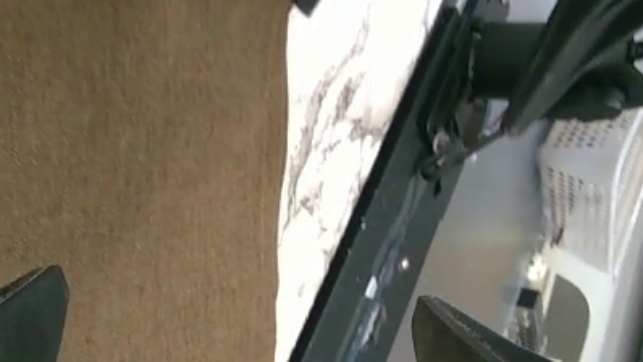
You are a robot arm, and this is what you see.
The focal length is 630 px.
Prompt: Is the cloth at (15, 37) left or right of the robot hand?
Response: left

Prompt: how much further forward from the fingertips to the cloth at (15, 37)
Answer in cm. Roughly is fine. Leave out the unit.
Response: 8

